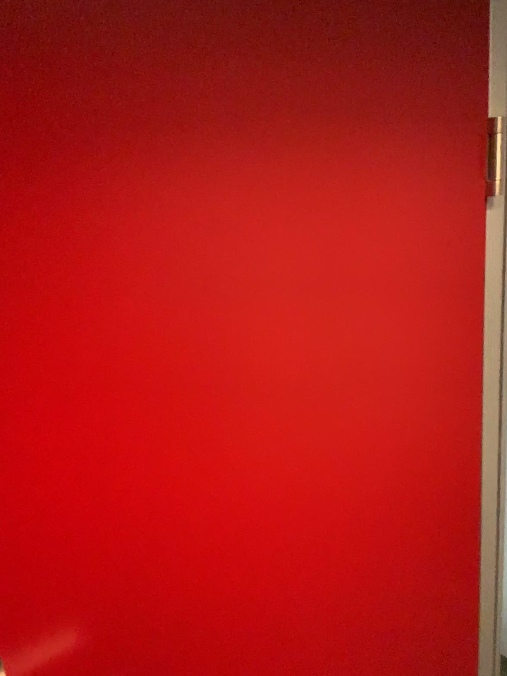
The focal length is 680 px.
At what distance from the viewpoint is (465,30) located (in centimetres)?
100

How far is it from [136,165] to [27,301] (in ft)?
0.59

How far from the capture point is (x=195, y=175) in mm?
765

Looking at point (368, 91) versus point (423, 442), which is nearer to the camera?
point (368, 91)

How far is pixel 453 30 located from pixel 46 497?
2.74 feet

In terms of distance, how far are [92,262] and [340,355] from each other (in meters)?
0.40

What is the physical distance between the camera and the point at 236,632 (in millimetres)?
939

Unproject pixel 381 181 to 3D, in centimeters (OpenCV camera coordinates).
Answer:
(18, -22, 95)

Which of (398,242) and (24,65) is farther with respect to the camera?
(398,242)

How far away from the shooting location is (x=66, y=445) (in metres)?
0.73

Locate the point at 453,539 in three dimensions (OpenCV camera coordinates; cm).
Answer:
(36, 37, 125)

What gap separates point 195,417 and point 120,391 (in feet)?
0.36

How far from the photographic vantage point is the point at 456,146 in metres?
1.04

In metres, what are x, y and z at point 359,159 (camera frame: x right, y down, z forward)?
(0.14, -0.24, 0.91)

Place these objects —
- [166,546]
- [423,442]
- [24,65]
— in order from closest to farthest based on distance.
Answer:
[24,65]
[166,546]
[423,442]

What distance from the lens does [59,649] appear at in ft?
2.53

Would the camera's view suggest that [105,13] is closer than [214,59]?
Yes

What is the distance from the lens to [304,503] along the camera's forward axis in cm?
97

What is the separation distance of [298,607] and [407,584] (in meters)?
0.26

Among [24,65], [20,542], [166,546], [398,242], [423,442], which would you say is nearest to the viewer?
[24,65]

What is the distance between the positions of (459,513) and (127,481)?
71 centimetres

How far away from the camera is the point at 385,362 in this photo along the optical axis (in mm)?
1027

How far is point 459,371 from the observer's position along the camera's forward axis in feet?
3.78
